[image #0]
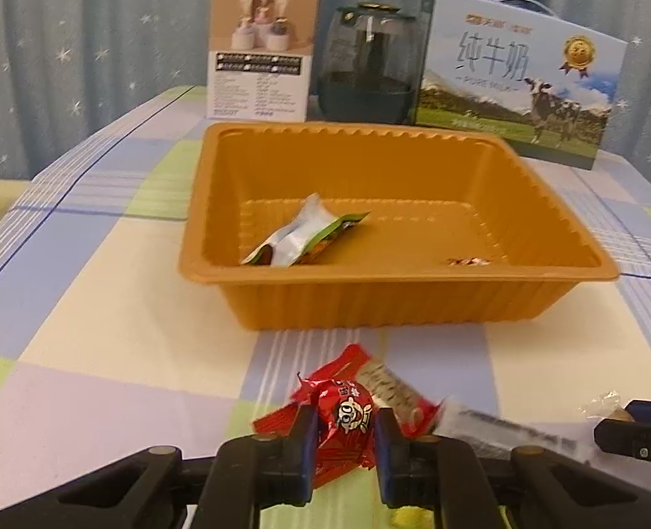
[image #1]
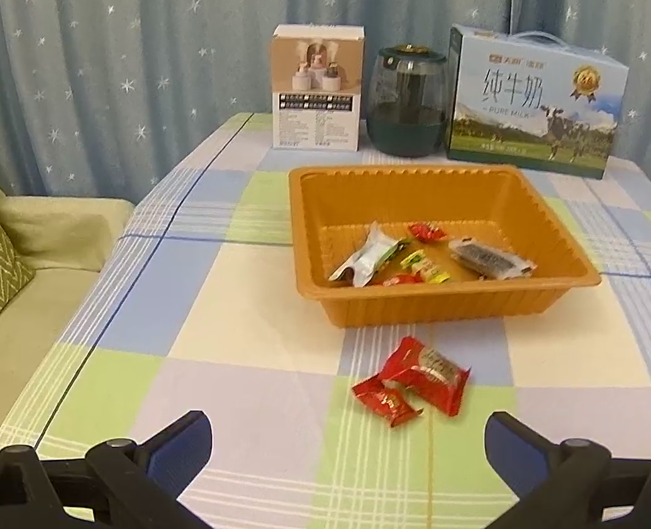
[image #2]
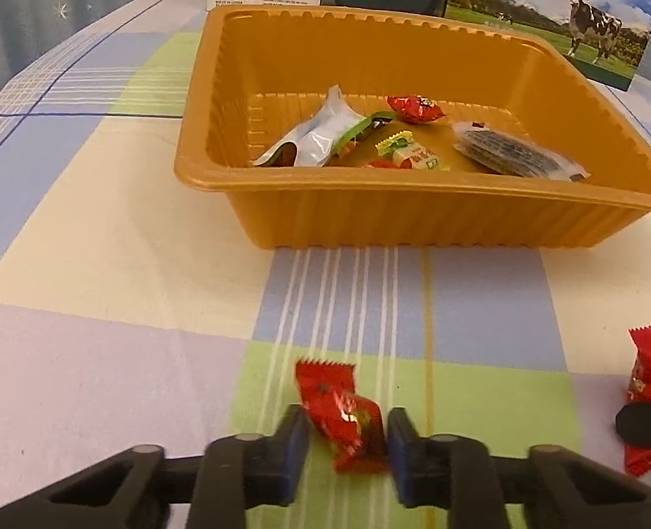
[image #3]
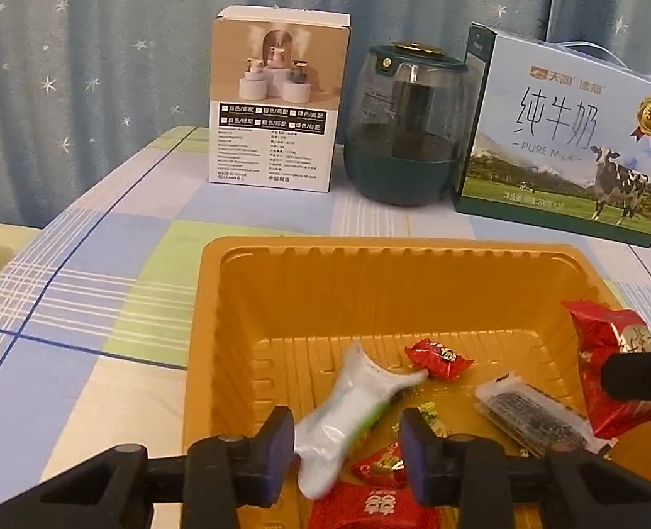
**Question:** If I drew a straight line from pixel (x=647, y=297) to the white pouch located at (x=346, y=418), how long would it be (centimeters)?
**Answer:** Estimated: 37.1 centimeters.

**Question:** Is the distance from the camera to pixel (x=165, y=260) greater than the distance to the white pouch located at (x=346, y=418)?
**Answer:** Yes

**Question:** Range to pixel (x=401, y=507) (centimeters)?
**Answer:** The depth is 19.4 centimeters.

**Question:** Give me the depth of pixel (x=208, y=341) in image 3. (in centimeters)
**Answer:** That's 22.2 centimeters.

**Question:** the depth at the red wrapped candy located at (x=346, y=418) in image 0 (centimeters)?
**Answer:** Somewhere near 14.1 centimeters.

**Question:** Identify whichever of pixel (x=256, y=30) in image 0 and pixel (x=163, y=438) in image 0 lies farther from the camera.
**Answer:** Pixel (x=256, y=30) in image 0 is further away.

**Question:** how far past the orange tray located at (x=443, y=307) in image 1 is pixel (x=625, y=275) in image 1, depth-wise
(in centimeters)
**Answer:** Roughly 8.2 centimeters farther from the camera.

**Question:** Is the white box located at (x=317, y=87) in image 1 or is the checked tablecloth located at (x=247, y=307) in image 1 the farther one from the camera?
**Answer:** That's the white box.

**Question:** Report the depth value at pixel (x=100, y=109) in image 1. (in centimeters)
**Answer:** Around 97.9 centimeters.

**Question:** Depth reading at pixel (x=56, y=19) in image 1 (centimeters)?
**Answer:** Maybe 84.6 centimeters.

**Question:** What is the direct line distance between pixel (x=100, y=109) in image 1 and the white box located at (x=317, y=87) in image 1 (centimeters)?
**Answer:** That's roughly 61.5 centimeters.

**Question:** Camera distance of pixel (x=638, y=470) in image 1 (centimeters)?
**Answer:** Roughly 7.2 centimeters from the viewpoint.

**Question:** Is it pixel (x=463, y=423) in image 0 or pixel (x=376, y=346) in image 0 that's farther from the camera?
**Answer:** Pixel (x=376, y=346) in image 0 is further away.

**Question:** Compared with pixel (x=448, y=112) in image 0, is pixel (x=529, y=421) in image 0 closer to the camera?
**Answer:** Yes

